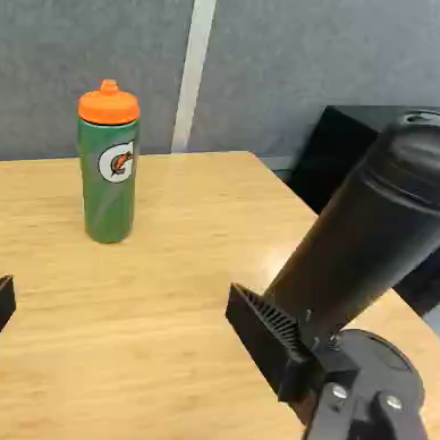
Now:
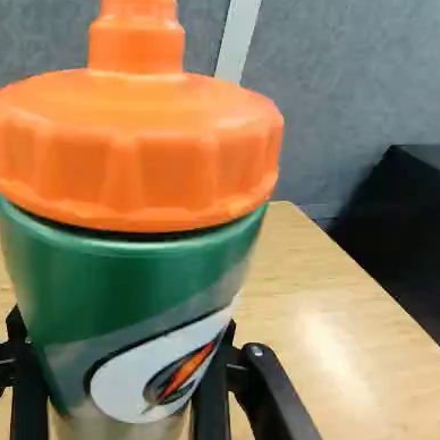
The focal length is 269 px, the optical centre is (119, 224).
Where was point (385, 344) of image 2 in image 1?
[293, 227]
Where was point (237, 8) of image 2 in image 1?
[200, 1]
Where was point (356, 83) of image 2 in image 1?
[295, 56]
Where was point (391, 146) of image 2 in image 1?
[326, 107]
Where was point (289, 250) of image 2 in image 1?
[241, 179]
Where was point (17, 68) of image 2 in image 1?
[47, 44]
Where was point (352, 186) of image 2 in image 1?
[301, 141]
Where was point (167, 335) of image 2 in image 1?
moved
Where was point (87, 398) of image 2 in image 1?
moved
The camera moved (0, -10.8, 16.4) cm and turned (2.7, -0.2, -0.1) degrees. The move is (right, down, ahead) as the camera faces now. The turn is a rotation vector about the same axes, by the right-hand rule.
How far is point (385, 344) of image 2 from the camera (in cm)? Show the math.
In image 1: (293, 227)
Lens distortion: too large to triangulate
Depth ~ 29.5 cm
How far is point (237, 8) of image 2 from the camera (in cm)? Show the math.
In image 1: (200, 1)
Lens distortion: small
With the camera's turn undone = (200, 1) rotated by (-2.7, 0.2, 0.1) degrees = (198, 22)
Disparity in x = 198 - 237 = -39 px
Pixels from centre = 198 - 119 = 79 px
Depth = (focal length * move right - pixels from centre * move ahead) / disparity = (269 * 0 - 79 * 16.4) / (-39) = (0 - 1295.6) / (-39) = -1295.6 / (-39) = 33.2 cm
